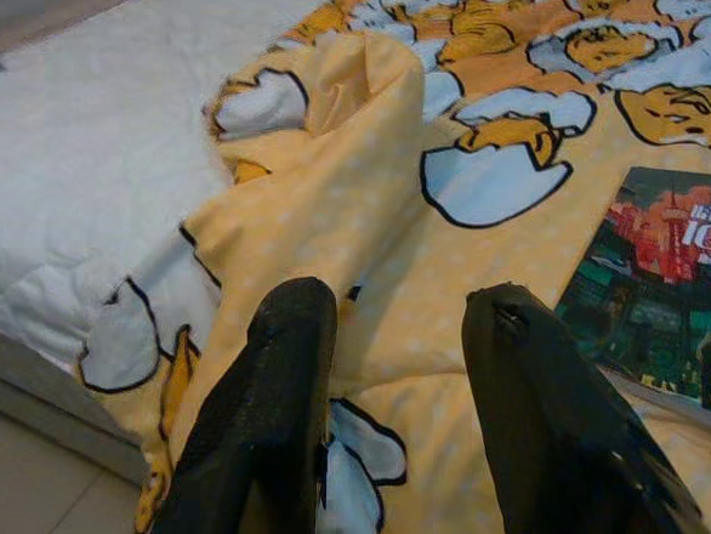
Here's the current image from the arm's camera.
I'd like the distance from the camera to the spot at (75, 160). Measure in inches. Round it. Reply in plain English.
Roughly 26 inches from the viewpoint.

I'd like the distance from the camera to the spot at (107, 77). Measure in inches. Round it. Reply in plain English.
Roughly 35 inches from the viewpoint.

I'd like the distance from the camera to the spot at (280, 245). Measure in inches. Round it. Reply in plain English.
Roughly 14 inches from the viewpoint.

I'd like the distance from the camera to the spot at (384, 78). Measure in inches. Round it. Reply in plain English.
Roughly 18 inches from the viewpoint.

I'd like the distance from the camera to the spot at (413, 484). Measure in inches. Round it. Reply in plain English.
Roughly 13 inches from the viewpoint.

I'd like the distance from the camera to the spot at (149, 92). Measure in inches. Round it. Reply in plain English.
Roughly 32 inches from the viewpoint.

